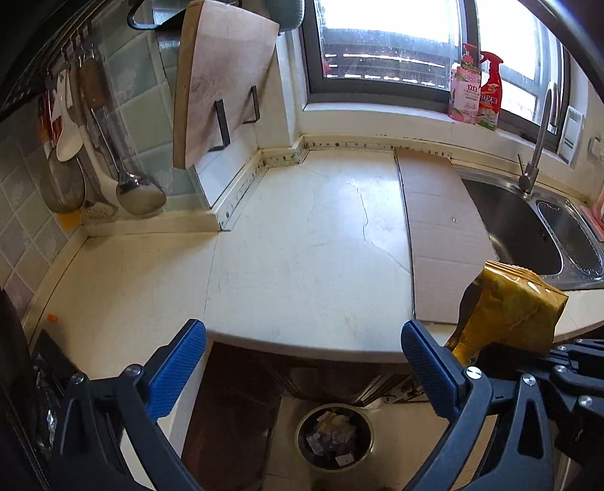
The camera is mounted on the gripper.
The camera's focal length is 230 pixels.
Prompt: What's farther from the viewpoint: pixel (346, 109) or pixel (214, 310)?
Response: pixel (346, 109)

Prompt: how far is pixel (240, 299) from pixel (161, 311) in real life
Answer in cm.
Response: around 12.8 centimetres

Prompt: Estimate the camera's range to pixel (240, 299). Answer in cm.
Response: around 29.3 centimetres

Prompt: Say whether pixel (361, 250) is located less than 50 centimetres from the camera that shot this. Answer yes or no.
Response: yes

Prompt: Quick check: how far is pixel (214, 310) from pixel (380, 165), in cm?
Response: around 46.5 centimetres

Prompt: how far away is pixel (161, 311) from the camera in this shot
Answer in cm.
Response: around 29.1 centimetres

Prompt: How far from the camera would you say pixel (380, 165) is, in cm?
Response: around 49.9 centimetres

